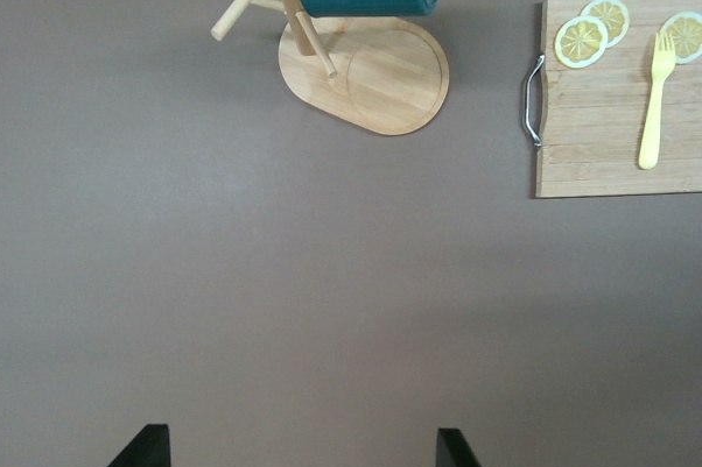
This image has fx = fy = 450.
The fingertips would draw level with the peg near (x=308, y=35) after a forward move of 29.6cm.
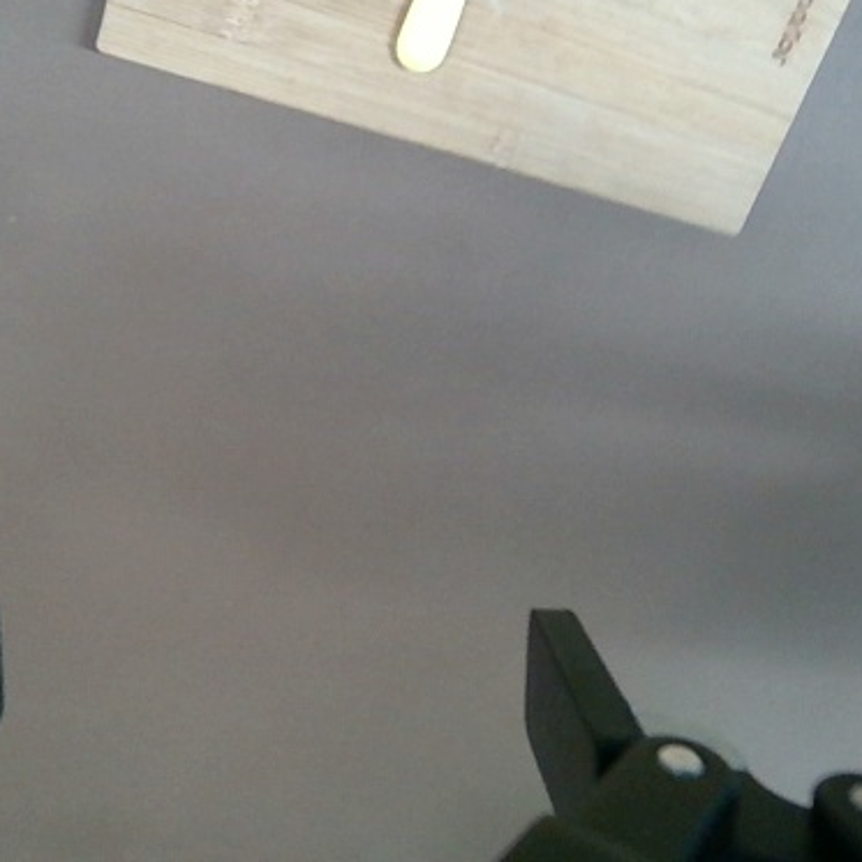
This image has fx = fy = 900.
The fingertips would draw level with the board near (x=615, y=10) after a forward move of 25.3cm.
